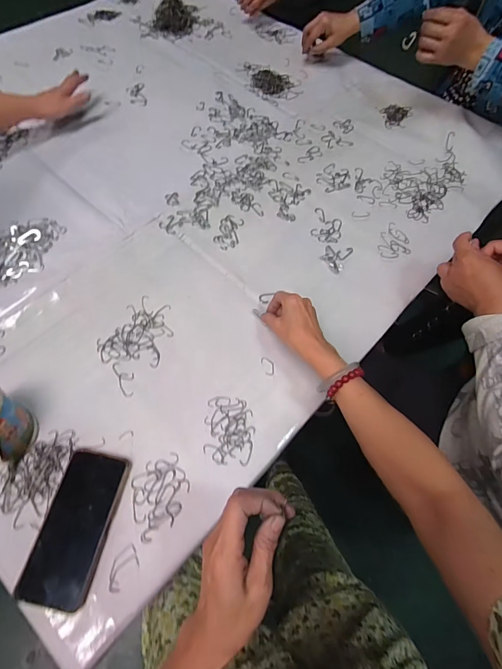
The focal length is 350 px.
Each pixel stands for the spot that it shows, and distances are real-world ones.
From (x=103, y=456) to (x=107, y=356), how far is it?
0.493 feet

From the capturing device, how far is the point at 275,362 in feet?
1.767

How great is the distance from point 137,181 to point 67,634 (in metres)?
0.716

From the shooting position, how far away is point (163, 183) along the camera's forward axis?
0.703 metres

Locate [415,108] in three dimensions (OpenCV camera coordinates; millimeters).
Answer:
(387, -531, 815)

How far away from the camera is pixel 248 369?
1.761ft

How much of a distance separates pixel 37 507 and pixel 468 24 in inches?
40.44

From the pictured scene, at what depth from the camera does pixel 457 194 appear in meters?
0.711

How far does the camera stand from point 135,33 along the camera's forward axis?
0.953 metres

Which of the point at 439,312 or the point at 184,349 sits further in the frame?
the point at 439,312

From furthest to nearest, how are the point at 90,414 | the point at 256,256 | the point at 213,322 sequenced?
the point at 256,256 > the point at 213,322 > the point at 90,414

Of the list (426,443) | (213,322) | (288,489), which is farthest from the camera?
(288,489)

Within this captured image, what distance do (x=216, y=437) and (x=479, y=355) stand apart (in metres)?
0.362

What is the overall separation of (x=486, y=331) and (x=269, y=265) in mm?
341

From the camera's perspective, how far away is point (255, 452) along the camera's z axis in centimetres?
48.0

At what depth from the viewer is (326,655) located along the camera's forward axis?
41.9cm

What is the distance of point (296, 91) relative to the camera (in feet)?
2.805

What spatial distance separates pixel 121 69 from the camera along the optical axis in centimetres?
87.8

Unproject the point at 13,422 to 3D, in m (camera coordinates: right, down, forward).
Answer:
(-0.301, 0.111, 0.439)

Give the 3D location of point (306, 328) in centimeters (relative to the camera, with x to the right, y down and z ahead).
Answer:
(7.5, -0.9, 47.2)

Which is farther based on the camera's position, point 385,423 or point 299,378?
point 299,378

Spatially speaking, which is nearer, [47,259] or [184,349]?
[184,349]

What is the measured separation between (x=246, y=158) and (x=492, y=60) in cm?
48.5
